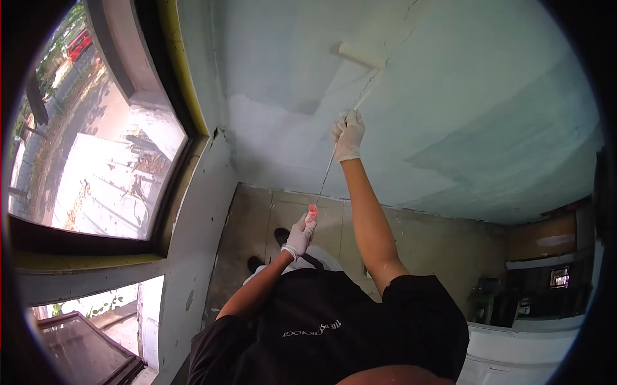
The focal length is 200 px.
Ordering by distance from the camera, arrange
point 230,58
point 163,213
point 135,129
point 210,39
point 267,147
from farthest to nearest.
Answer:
point 135,129 > point 267,147 > point 163,213 > point 230,58 > point 210,39

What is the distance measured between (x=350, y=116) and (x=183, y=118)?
52.7 cm

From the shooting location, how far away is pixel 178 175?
618mm

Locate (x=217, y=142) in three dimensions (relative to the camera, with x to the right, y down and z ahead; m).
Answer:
(-0.403, -0.238, 0.788)

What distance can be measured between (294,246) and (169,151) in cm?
115.2

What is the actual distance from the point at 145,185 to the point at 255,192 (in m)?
1.206

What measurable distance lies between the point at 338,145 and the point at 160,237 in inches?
25.79

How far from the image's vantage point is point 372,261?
0.412m

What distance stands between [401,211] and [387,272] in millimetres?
1772

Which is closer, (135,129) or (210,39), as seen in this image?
(210,39)

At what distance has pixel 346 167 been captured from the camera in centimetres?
45.8

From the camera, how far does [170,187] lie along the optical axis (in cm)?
59.2

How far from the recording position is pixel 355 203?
0.456 metres

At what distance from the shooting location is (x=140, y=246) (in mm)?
460

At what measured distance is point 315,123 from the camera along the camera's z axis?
0.710 meters

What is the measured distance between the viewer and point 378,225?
1.404 feet

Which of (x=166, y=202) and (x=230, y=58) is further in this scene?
(x=166, y=202)

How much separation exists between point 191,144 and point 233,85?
291 mm

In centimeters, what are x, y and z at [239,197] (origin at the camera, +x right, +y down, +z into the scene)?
(-52.4, 0.7, 145.2)

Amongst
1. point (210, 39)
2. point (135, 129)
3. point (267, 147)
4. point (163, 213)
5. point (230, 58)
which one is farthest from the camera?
point (135, 129)

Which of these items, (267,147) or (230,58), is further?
(267,147)

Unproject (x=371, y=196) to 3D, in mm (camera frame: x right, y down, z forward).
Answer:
(147, 1, 443)

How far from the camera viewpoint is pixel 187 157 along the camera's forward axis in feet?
2.113
